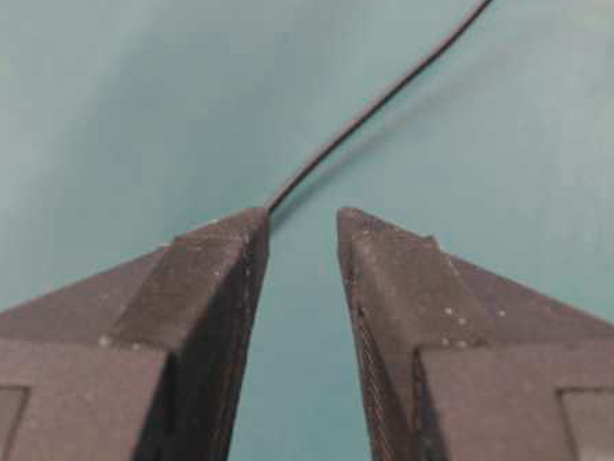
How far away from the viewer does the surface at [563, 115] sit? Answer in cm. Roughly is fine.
35cm
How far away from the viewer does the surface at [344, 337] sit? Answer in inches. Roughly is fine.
12in
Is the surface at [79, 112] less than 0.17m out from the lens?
No
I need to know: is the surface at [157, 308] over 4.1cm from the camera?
Yes
